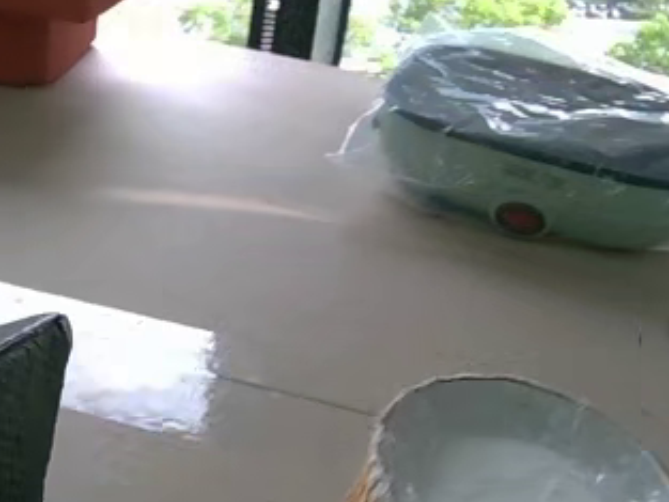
So how far away from us is pixel (58, 97) in this picture? Reply in plain English.
=> About 0.482m from the camera.
Report the depth value at pixel (289, 22). Reply in plain English.
=> The camera is 0.874m from pixel (289, 22).
Quick one: pixel (246, 327) or pixel (509, 88), which is farther out from the camera? Reply in plain English.
=> That's pixel (509, 88).
Estimate how far from the lens pixel (234, 131) is. Reply in plain English.
=> Pixel (234, 131) sits about 0.481m away.
Please report the distance between the lens and pixel (597, 240). Reply in plain English.
=> About 0.398m from the camera.
If I'm looking through this camera, how far away is pixel (300, 419)? Reply in plain English.
=> Close to 0.264m.
Give me the direct distance from pixel (58, 97) to pixel (509, 88). Reply in plain English.
=> Just about 0.253m.
